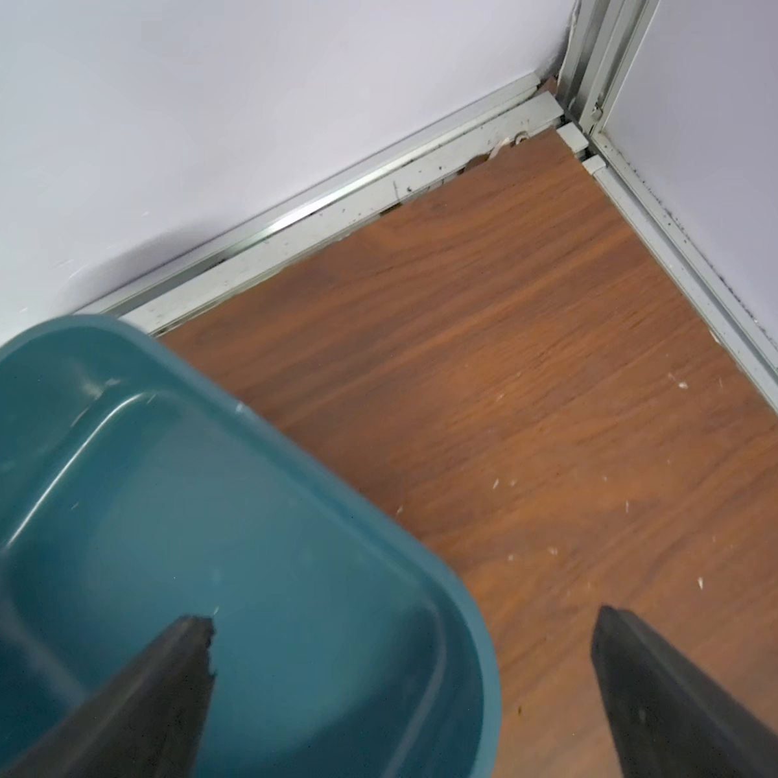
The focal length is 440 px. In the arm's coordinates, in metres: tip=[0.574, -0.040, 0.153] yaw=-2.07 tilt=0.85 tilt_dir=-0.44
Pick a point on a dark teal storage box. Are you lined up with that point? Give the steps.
Dark teal storage box: pixel (94, 504)
Going straight down, the gripper lands at: (404, 607)
Gap right in the picture ~ -0.156 m
Gap up in the picture ~ 0.044 m
Picture right, in the arm's axes = (cos(yaw), sin(yaw)) = (cos(-2.07), sin(-2.07)) = (-0.479, -0.878)
Picture up, in the arm's axes = (-sin(yaw), cos(yaw)) = (0.878, -0.479)
Move = gap right * picture right + gap up * picture up = -0.156 * (-0.479, -0.878) + 0.044 * (0.878, -0.479) = (0.113, 0.116) m
Goal = tip + move = (0.574, -0.040) + (0.113, 0.116) = (0.687, 0.076) m
Distance to move = sqrt(0.113**2 + 0.116**2) = 0.162 m
Lined up (within 0.02 m)? 0.162 >= 0.02, so no
